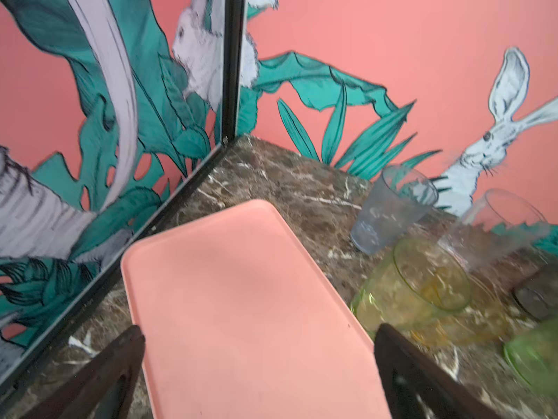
**Give me the range from the camera to the spot at pixel [66, 127].
a. 22.7 cm
b. 10.9 cm**
a.

**Looking at this photo, is the spot at pixel [487, 229] farther from the camera than the spot at pixel [47, 214]?
a. No
b. Yes**
b.

**Compare the spot at pixel [339, 379] with the spot at pixel [345, 301]: which one is closer to the camera?
a. the spot at pixel [339, 379]
b. the spot at pixel [345, 301]**
a.

**Where along the depth axis is the spot at pixel [271, 282], counting from the camera?
a. 37.4 cm
b. 68.0 cm
c. 123.5 cm
d. 20.6 cm**
a.

**What's the z-distance of the spot at pixel [461, 229] from the camera?
a. 61.4 cm
b. 42.2 cm**
b.

**distance from the spot at pixel [487, 229] to the spot at pixel [461, 229]?
a. 5.8 cm
b. 3.9 cm
c. 2.6 cm**
b.

